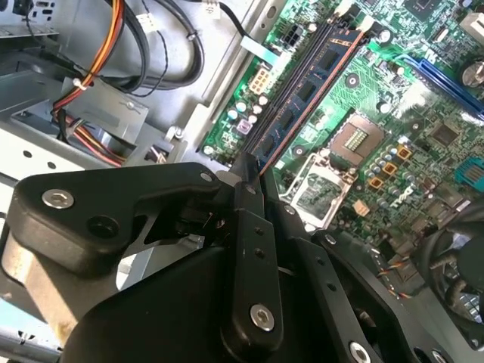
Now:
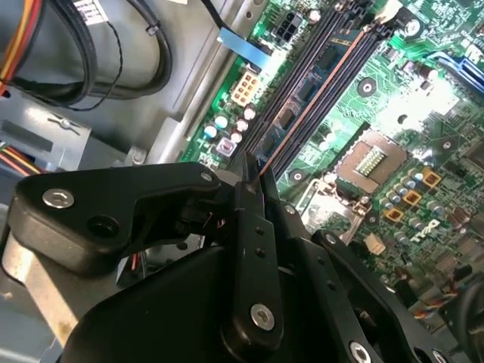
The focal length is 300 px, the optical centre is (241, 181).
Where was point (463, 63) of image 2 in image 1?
[422, 63]
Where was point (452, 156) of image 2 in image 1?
[420, 135]
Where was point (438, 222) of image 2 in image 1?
[411, 190]
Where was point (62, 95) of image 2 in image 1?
[124, 85]
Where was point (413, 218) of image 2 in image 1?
[391, 187]
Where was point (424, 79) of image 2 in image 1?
[395, 74]
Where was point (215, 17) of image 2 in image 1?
[238, 27]
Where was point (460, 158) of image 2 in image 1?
[426, 137]
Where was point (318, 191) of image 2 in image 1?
[315, 163]
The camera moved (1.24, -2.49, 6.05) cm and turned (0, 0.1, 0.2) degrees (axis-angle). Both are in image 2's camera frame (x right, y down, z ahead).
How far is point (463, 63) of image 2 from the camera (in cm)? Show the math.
In image 1: (422, 63)
Lens distortion: small
Corrected for the turn = (422, 63) rotated by (0, -0.1, -0.2) degrees = (421, 62)
Shift in x = 421 − 463 = -42 px
Pixels from centre = 421 − 241 = 180 px
Depth = (focal length × move right − pixels from centre × move ahead) ÷ shift = (300 × 1.24 − 180 × 6.05) ÷ (-42) = (372 − 1089) ÷ (-42) = -717 ÷ (-42) = 17.1 cm
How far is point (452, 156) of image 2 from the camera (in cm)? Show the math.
In image 1: (420, 135)
Lens distortion: small
Corrected for the turn = (420, 135) rotated by (0, -0.1, -0.2) degrees = (419, 134)
Shift in x = 419 − 452 = -33 px
Pixels from centre = 419 − 241 = 178 px
Depth = (focal length × move right − pixels from centre × move ahead) ÷ shift = (300 × 1.24 − 178 × 6.05) ÷ (-33) = (372 − 1076.9) ÷ (-33) = -704.9 ÷ (-33) = 21.4 cm
